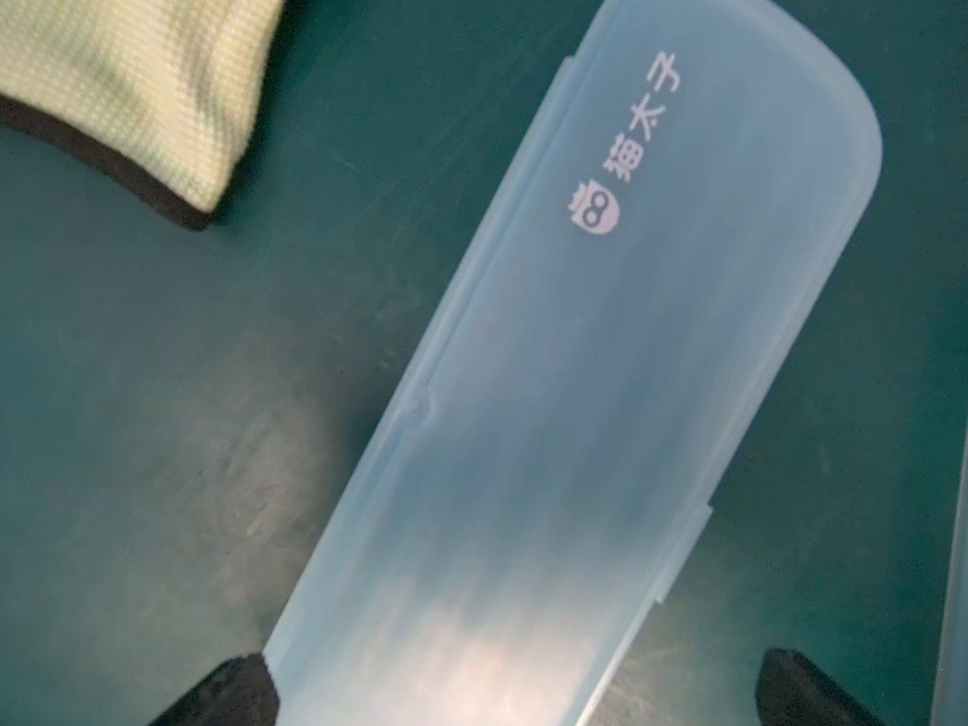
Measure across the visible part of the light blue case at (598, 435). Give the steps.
Actual size ≈ 8.2 cm
Edges: (420, 344), (710, 492)
Apparent size = √((710 − 420)² + (492 − 344)²) = 326 px
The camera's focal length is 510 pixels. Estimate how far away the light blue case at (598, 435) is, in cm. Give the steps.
Distance from the camera = focal length × actual size ÷ apparent size = 510 × 8.2 ÷ 326 = 12.8 cm
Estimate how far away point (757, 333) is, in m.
0.125
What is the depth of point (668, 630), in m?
0.136
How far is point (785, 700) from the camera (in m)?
0.082
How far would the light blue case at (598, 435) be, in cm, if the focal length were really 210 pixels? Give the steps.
Distance from the camera = focal length × actual size ÷ apparent size = 210 × 8.2 ÷ 326 = 5.3 cm
